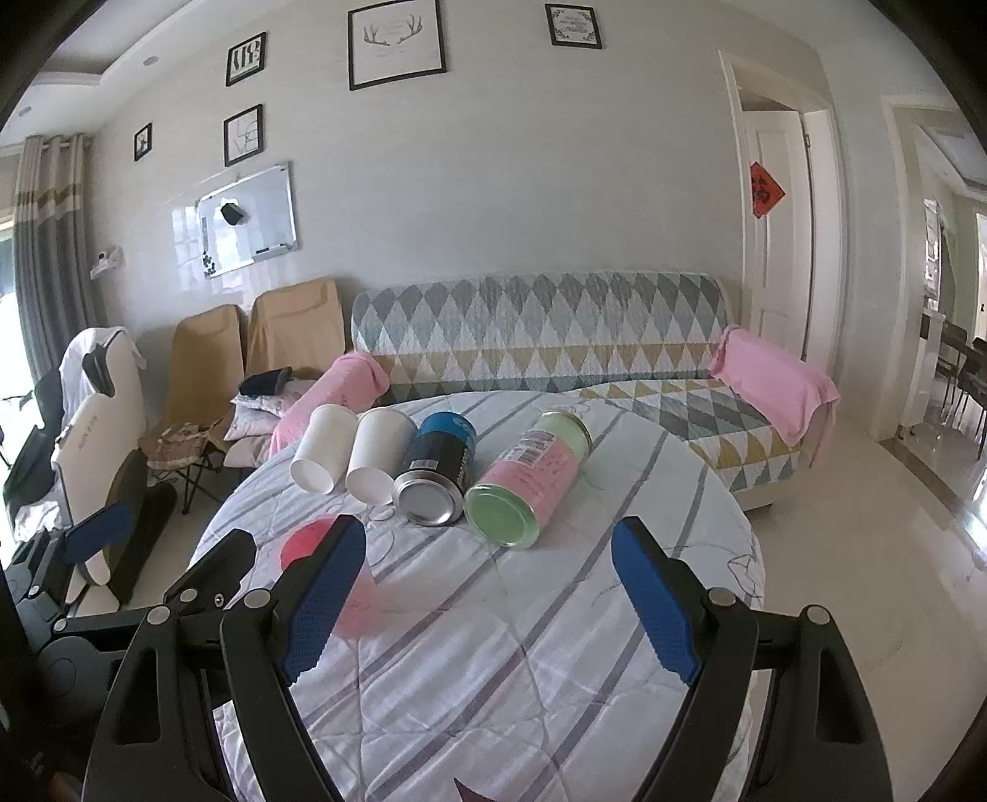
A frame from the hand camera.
(1) Would the left-right distance between the cup and the pink-green canister start shrinking if the cup rolled toward the right of the picture?
(1) no
(2) yes
Solution: 2
(2) If the arm on the image's left takes whichever of the two is further left, which does it take, the pink-green canister or the cup?
(1) the cup
(2) the pink-green canister
Solution: 1
